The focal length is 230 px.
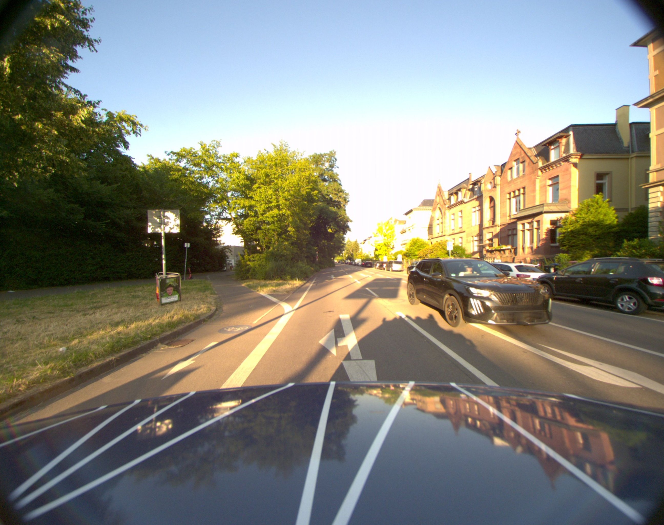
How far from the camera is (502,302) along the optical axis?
4419 millimetres

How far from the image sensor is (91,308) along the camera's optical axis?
25.3 feet

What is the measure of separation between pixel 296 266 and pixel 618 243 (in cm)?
2362

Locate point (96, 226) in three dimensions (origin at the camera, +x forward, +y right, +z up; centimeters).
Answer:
(1411, -1432, 234)

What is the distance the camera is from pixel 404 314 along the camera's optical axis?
693 centimetres

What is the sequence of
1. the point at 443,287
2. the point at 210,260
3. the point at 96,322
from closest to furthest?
1. the point at 443,287
2. the point at 96,322
3. the point at 210,260

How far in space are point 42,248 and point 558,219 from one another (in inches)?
1421

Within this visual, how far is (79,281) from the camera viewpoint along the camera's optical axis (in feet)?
48.8

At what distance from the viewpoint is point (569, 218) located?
17358 millimetres

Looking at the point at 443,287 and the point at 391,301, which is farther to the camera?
the point at 391,301

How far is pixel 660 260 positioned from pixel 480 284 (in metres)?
16.6

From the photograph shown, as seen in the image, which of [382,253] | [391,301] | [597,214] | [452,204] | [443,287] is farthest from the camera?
[382,253]

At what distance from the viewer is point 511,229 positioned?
1015 inches

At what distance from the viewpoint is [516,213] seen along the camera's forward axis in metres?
25.4

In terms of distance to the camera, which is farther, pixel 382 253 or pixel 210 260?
pixel 382 253

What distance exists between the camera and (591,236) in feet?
53.1

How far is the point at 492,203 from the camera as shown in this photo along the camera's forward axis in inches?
1161

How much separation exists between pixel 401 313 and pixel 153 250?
2273 cm

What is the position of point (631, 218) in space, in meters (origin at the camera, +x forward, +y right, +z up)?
(16.78, 21.48, 3.36)

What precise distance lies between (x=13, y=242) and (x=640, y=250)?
33.0 meters

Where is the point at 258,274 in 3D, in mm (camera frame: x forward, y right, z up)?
(18373, -5897, -755)

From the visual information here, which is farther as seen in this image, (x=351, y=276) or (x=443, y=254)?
(x=443, y=254)

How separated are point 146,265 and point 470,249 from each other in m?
38.6
